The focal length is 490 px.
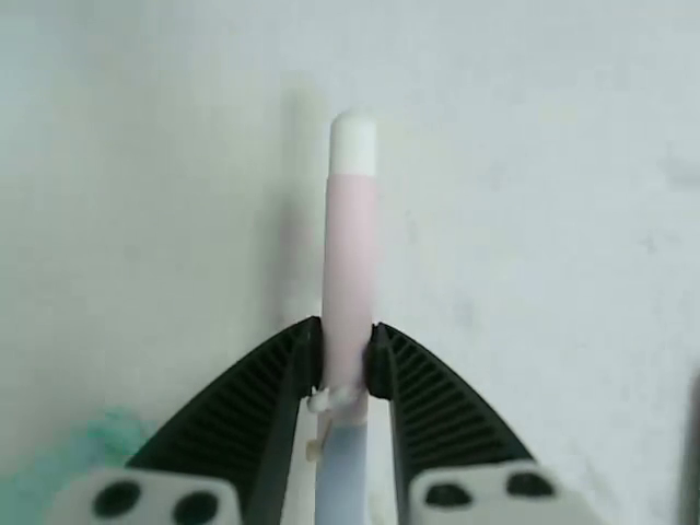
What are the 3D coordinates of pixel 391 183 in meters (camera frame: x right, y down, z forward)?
(0.010, -0.026, 0.159)

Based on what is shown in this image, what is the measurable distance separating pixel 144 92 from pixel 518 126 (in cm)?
11.8

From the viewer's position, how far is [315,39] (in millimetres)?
153

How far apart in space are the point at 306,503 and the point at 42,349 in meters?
0.101

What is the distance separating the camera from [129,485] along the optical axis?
74mm

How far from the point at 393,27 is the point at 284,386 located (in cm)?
11.3

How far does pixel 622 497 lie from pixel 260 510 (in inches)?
5.43

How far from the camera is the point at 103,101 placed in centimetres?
15.6

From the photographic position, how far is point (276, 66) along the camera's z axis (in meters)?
0.154

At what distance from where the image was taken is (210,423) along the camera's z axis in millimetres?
93

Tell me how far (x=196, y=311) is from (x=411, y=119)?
0.303ft

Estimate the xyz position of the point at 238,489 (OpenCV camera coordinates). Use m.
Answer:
(-0.019, 0.036, 0.078)

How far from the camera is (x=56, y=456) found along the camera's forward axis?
0.554ft

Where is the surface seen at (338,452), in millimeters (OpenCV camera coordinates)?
(-6, 52, 134)

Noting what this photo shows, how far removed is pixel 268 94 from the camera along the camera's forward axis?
155mm

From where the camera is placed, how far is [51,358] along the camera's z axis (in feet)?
0.535

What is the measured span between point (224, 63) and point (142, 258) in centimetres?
6.7

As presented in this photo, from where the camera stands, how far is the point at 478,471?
78 mm
